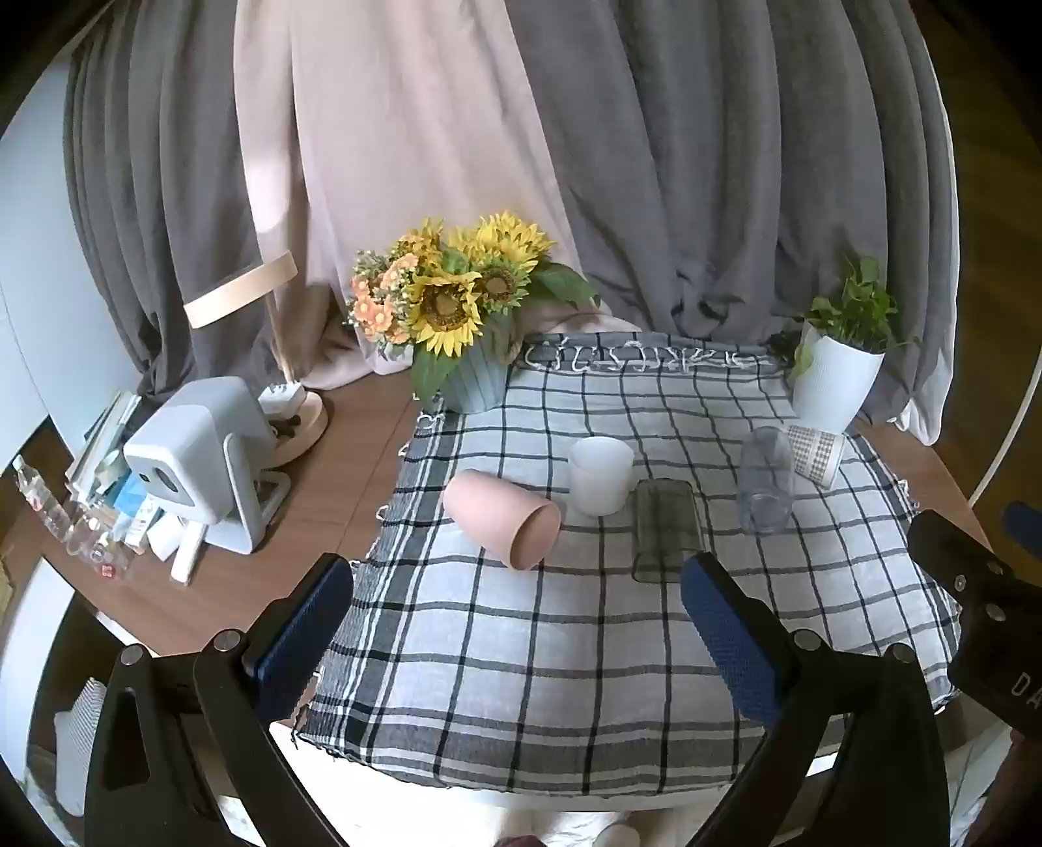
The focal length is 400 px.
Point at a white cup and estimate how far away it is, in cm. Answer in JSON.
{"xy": [600, 473], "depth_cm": 38.1}
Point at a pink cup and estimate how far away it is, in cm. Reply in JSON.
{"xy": [499, 517], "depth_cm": 35.5}
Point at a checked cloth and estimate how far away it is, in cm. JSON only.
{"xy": [586, 651], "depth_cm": 30.9}
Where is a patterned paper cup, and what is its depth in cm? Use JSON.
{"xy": [813, 454], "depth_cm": 39.1}
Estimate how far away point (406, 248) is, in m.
0.412
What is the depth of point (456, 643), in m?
0.326
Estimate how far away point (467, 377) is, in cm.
54.3
